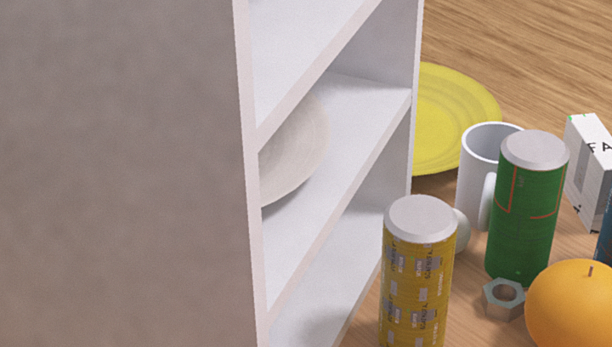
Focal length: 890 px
Depth reading at the nut at pixel (x=505, y=292)?
[1] 2.997 meters [2] 1.502 meters [3] 5.980 meters [4] 0.753 meters
[4]
depth from camera for the can at pixel (x=416, y=277)
[1] 1.377 meters [2] 0.641 meters
[2]
How far from the box at pixel (x=590, y=167) is the nut at pixel (x=505, y=292)?
[1] 0.066 meters [2] 0.146 meters
[2]
